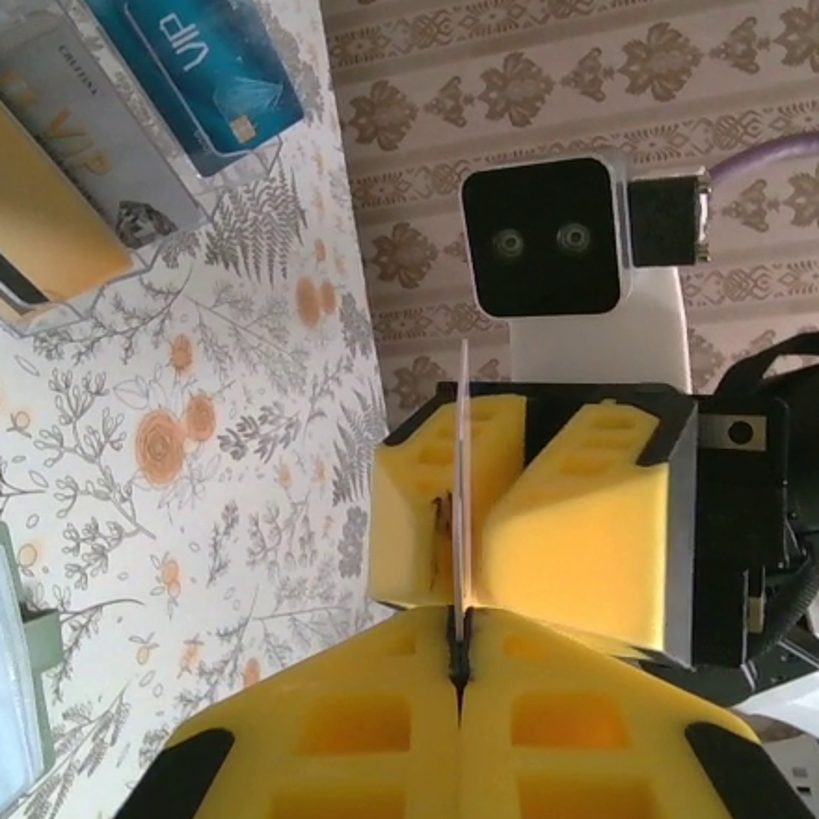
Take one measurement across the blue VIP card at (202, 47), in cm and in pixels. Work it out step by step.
Physical span ≈ 5.2 cm
Edges: (142, 83), (258, 16)
Span in pixels = √((258 − 142)² + (83 − 16)²) = 134 px
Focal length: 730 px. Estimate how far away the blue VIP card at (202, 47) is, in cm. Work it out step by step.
Distance = focal length × physical span / span in pixels = 730 × 5.2 / 134 = 28.3 cm
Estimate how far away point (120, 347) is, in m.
0.36
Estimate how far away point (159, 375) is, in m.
0.38
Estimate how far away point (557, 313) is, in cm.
19.7
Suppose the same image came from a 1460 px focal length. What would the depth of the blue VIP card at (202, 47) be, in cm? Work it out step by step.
Distance = focal length × physical span / span in pixels = 1460 × 5.2 / 134 = 56.7 cm
